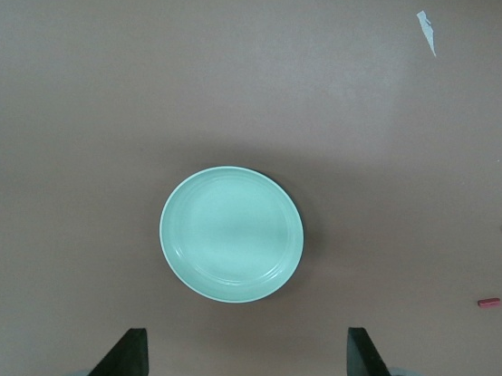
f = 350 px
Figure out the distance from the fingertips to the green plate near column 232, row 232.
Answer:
Looks like 33.2 centimetres.
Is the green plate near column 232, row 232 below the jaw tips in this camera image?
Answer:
No.
